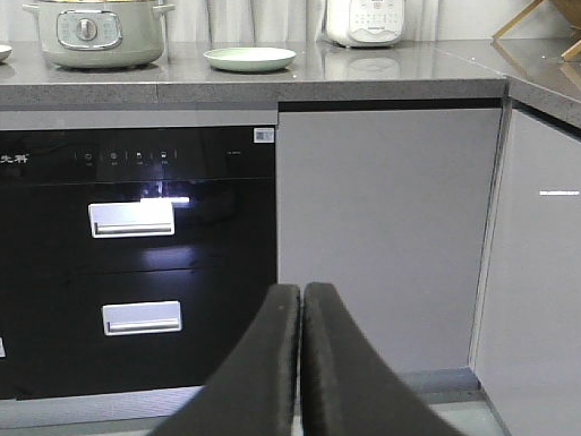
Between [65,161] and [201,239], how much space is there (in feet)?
1.02

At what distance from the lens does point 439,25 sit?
64.68 inches

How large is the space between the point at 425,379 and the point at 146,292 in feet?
2.39

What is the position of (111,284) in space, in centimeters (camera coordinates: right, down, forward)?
(-38.0, 14.2, 122.6)

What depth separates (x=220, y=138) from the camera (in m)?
1.12

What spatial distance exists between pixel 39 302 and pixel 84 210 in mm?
245

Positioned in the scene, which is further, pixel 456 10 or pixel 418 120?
pixel 456 10

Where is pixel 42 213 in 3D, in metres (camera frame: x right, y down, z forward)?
(-0.497, -0.010, 1.154)

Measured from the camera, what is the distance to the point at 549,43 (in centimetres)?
155.6

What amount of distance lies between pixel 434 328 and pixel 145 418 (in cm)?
73.2

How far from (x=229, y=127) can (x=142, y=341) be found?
53.5cm

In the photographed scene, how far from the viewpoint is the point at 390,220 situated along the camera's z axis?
4.026 ft

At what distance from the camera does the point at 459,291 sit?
133.7 centimetres

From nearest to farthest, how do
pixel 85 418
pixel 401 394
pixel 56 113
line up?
pixel 401 394 → pixel 56 113 → pixel 85 418

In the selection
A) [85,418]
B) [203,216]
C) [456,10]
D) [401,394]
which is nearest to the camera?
[401,394]

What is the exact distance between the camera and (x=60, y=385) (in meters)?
1.34

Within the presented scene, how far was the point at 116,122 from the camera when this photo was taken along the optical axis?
1087mm

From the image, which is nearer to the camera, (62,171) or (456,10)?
(62,171)

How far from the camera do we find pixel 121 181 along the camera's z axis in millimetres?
1136

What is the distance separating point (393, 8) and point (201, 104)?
0.63 meters

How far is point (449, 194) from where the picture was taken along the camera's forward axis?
1221 millimetres

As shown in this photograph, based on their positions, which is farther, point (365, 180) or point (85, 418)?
point (85, 418)

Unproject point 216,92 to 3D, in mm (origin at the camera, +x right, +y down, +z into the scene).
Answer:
(-139, -238, 1058)
